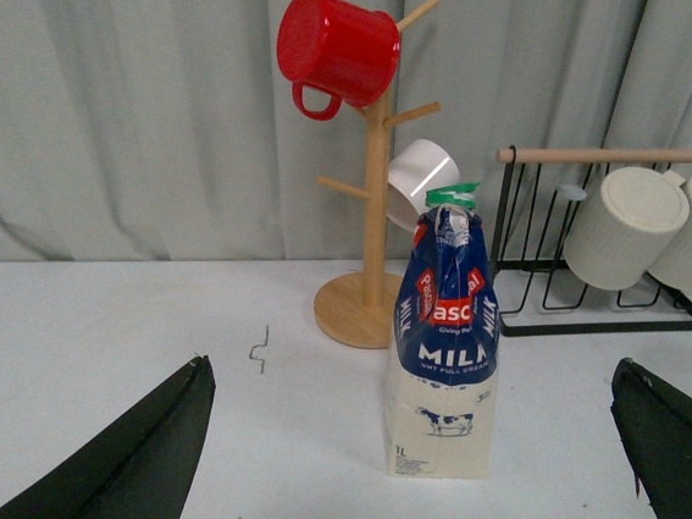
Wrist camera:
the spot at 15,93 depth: 48.8 centimetres
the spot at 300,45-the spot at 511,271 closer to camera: The spot at 300,45
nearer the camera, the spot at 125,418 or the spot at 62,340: The spot at 125,418
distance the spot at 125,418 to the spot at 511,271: 56.9 centimetres
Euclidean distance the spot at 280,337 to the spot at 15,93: 35.8 centimetres
